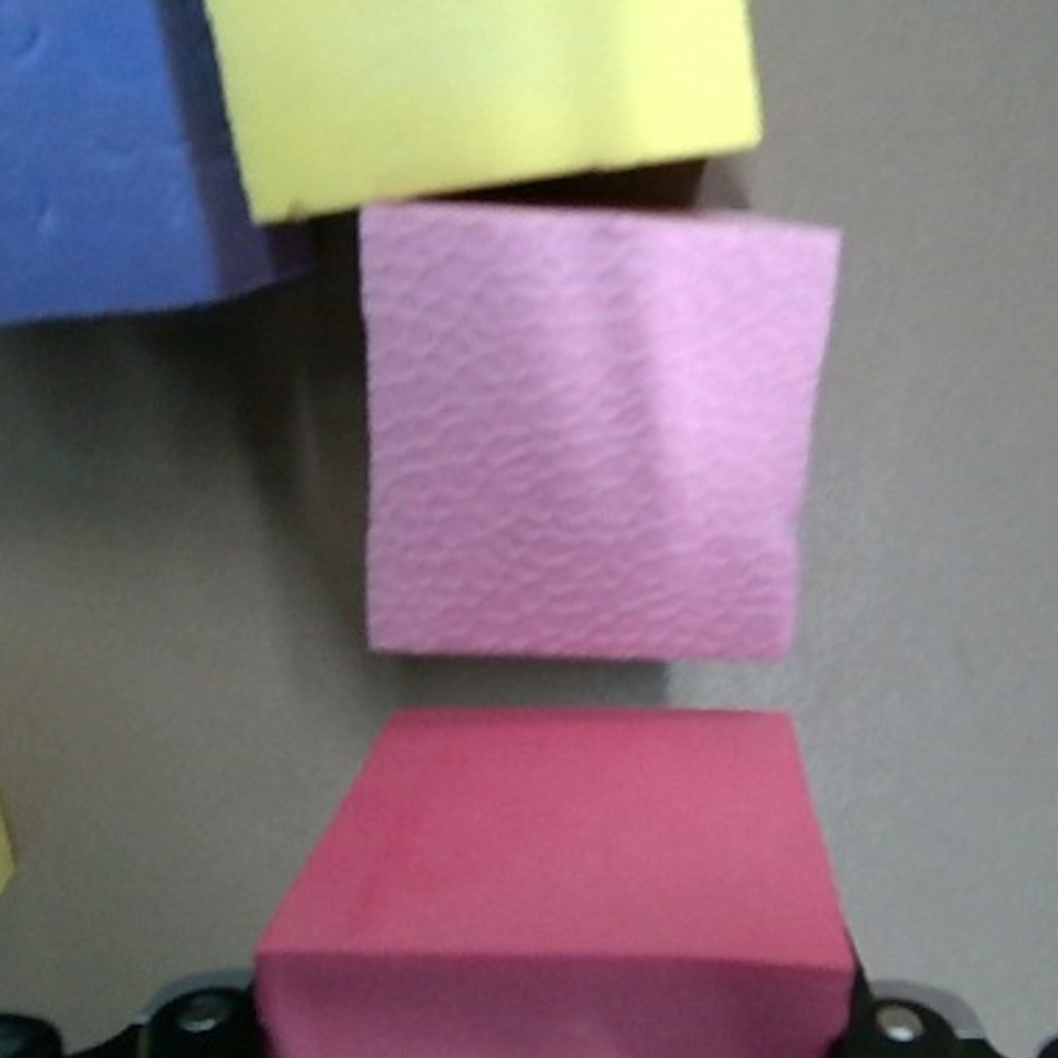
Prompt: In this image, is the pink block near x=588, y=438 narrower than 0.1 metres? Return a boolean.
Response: true

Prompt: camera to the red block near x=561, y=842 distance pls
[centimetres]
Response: 13.1 centimetres

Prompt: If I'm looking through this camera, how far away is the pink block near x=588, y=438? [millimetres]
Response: 140 millimetres

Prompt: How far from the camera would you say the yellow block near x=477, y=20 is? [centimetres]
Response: 12.6 centimetres

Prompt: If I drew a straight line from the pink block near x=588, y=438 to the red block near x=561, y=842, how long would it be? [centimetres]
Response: 5.1 centimetres

